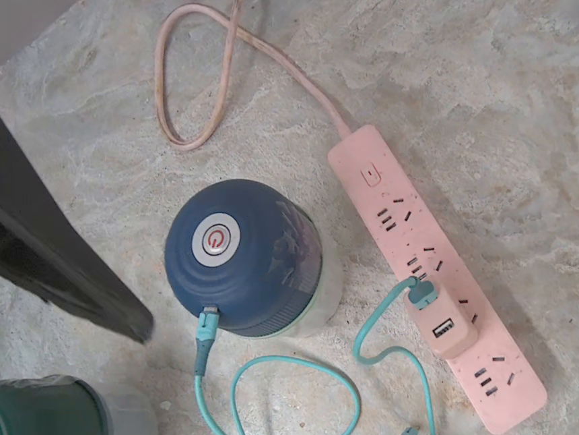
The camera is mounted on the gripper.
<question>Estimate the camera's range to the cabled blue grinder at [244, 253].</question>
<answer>26.6 cm</answer>
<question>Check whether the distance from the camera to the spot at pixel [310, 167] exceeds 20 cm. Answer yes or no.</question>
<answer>yes</answer>
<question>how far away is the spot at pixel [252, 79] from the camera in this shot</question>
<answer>46.2 cm</answer>
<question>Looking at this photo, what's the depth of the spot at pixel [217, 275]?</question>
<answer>26.9 cm</answer>
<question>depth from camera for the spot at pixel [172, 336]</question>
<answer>40.9 cm</answer>
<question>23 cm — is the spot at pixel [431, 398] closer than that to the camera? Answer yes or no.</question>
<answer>no</answer>
